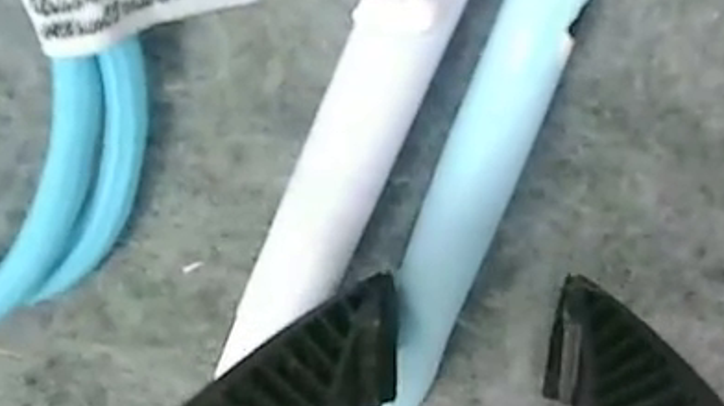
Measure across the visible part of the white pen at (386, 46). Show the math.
Real span ≈ 1.3 cm
Edges: (352, 31), (434, 68)
Apparent span = √((434 - 352)² + (68 - 31)²) = 90 px
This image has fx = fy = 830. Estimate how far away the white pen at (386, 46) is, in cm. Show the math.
Distance from the camera = focal length × real span / apparent span = 830 × 1.3 / 90 = 12.0 cm
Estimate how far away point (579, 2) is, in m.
0.116
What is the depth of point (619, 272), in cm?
12.9
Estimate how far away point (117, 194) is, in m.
0.123
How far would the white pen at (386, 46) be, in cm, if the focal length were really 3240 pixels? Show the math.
Distance from the camera = focal length × real span / apparent span = 3240 × 1.3 / 90 = 46.8 cm
